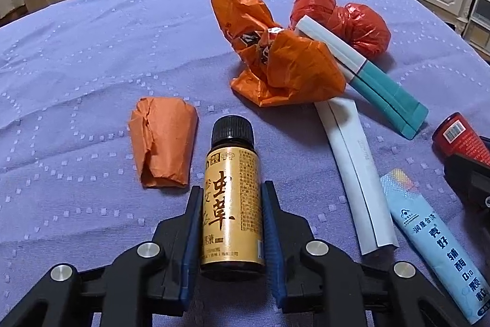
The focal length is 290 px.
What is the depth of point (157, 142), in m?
0.137
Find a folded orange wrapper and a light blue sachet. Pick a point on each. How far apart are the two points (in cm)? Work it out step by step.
Folded orange wrapper: at (164, 143), depth: about 13.7 cm
Light blue sachet: at (436, 245), depth: about 9.5 cm
Gap across the image: about 12.9 cm
Depth gap = 13.7 - 9.5 = 4.2 cm
Straight-line distance = sqrt(gap across the image^2 + depth gap^2) = sqrt(12.9^2 + 4.2^2) = 13.6 cm
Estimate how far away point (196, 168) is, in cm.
14.1
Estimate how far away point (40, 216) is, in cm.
12.3
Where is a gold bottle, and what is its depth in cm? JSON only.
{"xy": [231, 212], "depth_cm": 9.9}
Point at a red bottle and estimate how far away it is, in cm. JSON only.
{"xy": [464, 141], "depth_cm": 11.6}
